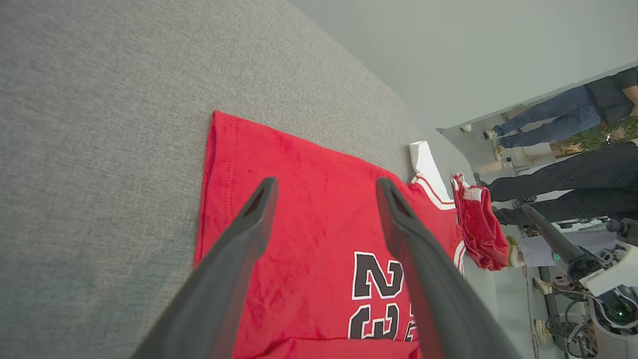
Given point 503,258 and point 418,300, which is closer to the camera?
point 418,300

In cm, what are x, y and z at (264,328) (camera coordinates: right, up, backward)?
(-3.5, -10.1, -15.5)

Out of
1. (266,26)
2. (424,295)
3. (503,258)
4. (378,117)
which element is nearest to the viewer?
(424,295)

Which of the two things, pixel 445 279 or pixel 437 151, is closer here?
pixel 445 279

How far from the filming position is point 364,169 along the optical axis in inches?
10.39

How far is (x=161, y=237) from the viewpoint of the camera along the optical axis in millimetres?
133

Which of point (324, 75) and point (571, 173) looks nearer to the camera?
point (324, 75)

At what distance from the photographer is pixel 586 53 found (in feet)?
1.824

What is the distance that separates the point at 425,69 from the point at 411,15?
0.171m

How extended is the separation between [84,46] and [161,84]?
41 millimetres

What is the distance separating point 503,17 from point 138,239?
2.460ft

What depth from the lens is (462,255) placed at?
38.7 centimetres

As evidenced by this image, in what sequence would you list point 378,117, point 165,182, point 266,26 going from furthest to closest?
point 378,117 → point 266,26 → point 165,182

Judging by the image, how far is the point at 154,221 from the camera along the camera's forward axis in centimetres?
13.2

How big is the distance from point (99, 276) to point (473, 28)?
75.5cm

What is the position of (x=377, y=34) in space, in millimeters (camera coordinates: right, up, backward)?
(147, 345, -611)

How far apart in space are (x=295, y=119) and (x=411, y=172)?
0.675 ft

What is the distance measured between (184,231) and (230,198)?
3.2cm

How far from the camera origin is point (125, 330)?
116 millimetres

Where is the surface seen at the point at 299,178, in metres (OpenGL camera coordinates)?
(-0.015, -0.005, -0.203)

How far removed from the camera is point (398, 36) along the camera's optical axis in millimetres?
607

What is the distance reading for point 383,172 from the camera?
0.288m

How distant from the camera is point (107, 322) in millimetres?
112
